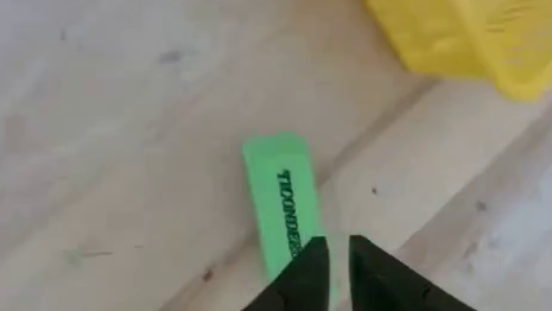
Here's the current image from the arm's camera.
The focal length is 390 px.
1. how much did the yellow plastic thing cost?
i can't tell its price from the photo.
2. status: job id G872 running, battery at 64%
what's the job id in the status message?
the job id is G872.
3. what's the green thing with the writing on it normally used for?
rubbing out pencil marks
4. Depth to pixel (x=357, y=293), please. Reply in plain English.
The photo places pixel (x=357, y=293) at a depth of 0.090 m.
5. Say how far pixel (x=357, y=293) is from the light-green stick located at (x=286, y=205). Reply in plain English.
distance from pixel (x=357, y=293) to the light-green stick located at (x=286, y=205) is roughly 0.046 m
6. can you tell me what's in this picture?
a green eraser with dark lettering lies on a pale wooden surface, with part of a yellow plastic container at the top right and black gripper fingers at the bottom.
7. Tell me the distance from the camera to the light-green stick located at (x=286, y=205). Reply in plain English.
From the viewpoint of this photo, the light-green stick located at (x=286, y=205) is 0.129 m away.
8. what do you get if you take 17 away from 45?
28
